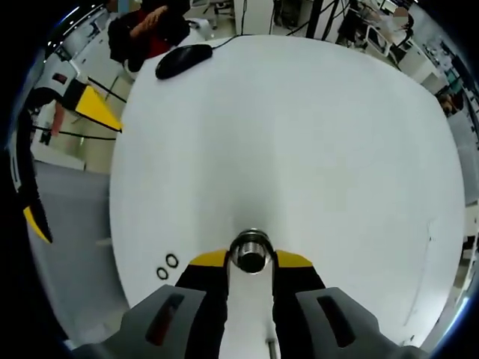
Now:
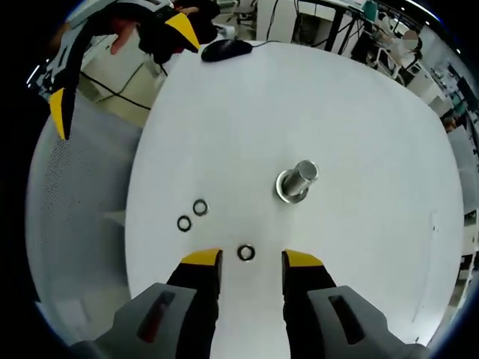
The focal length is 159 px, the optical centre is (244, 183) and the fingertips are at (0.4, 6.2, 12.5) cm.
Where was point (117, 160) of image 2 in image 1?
[93, 201]
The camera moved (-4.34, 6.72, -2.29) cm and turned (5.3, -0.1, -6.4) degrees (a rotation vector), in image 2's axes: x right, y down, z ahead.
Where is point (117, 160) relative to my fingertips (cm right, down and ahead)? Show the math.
Same point in image 1: (93, 201)
Lens distortion: too large to triangulate
Depth by eye ≈ 17.8 cm
Right of the camera ≈ -18.8 cm
Down from the camera ≈ -3.4 cm
From the fingertips = (right, down, depth) − fingertips = (-18.8, -3.4, 17.8) − (0.4, 6.2, 12.5) = (-19.2, -9.6, 5.3) cm
If I closed now, would that point be between the fingertips? no
